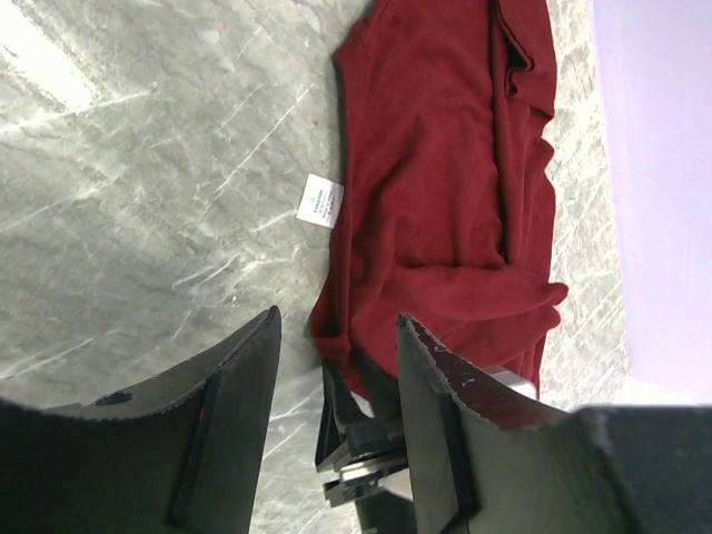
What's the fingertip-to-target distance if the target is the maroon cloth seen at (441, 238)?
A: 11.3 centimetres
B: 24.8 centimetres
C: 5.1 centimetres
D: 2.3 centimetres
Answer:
B
